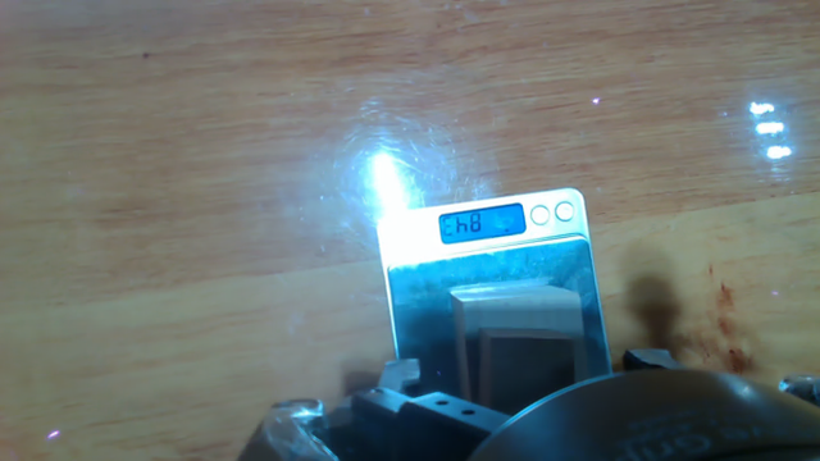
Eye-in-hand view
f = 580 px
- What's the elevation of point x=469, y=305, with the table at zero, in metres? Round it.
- Its height is 0.07m.
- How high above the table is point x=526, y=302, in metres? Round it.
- It's 0.07m up.
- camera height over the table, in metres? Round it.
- The camera is at 0.30m.
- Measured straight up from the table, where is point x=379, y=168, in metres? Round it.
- It's 0.00m up.
